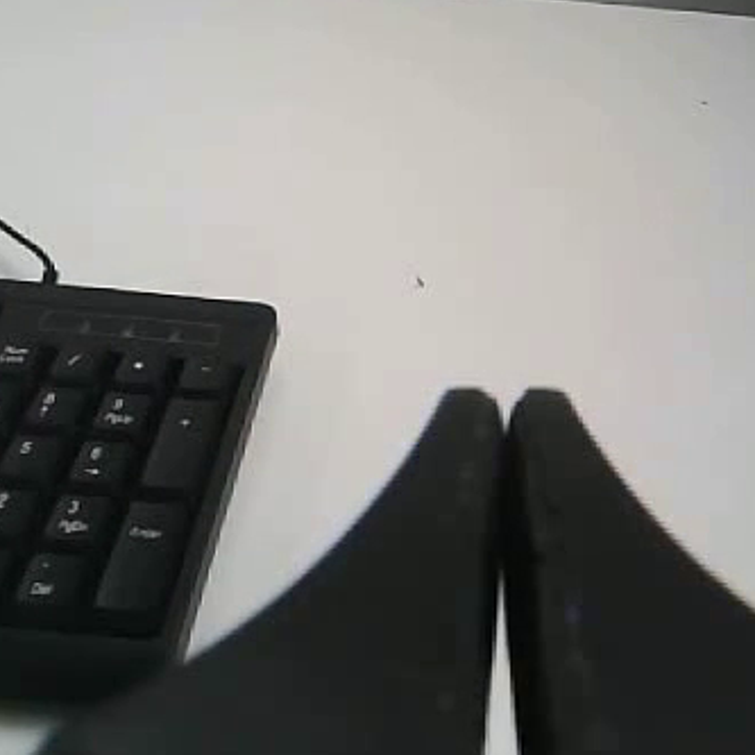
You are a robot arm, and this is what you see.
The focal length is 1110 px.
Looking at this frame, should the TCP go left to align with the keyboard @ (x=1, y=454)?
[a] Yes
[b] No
[a] Yes
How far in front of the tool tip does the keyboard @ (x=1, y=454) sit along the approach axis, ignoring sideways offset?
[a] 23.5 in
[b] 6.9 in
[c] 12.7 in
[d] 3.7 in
[b] 6.9 in
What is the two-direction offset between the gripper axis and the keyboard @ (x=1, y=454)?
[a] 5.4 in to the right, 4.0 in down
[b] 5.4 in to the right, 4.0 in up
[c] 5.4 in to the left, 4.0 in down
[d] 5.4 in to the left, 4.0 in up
[c] 5.4 in to the left, 4.0 in down
